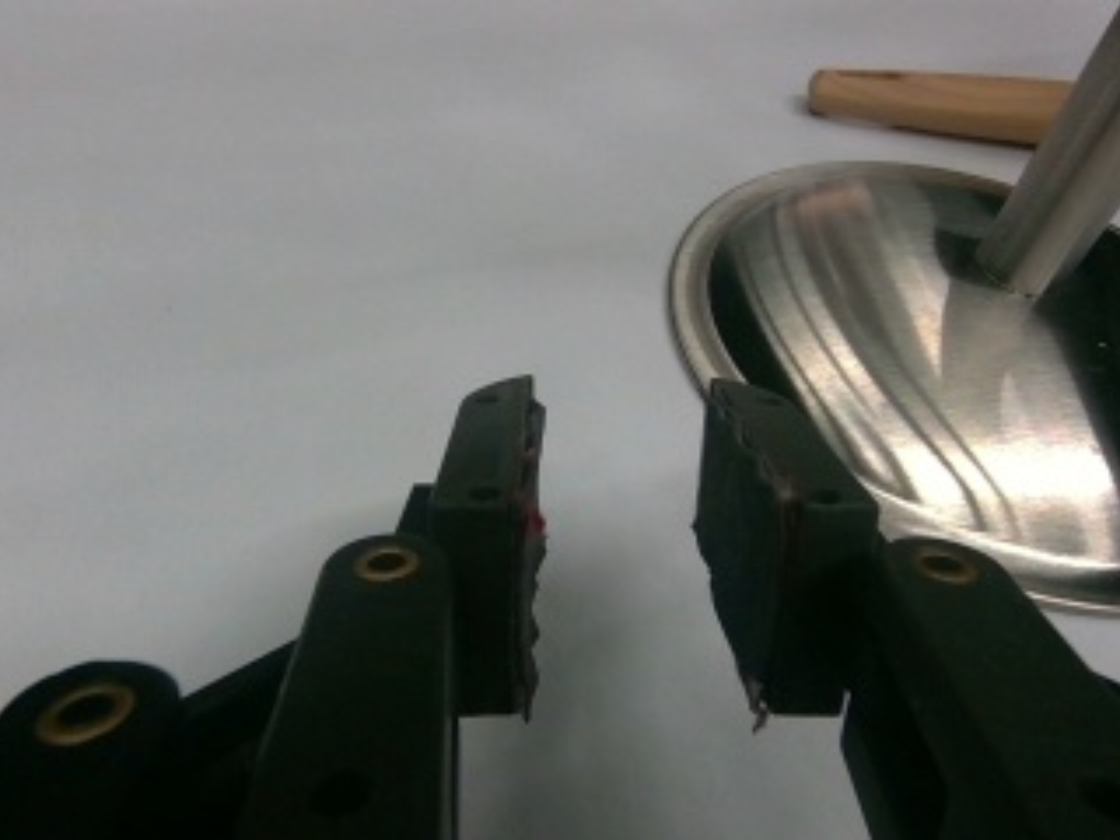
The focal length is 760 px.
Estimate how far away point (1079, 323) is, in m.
0.18
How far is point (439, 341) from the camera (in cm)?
17.1
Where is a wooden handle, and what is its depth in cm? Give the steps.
Pixel: (999, 110)
Edge pixels: (935, 132), (940, 76)
Span in the image = √((940 − 935)² + (132 − 76)²) = 56 px
Real span ≈ 1.6 cm
Depth = focal length × real span ÷ span in the image = 760 × 1.6 ÷ 56 = 21.7 cm
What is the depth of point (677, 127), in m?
0.24
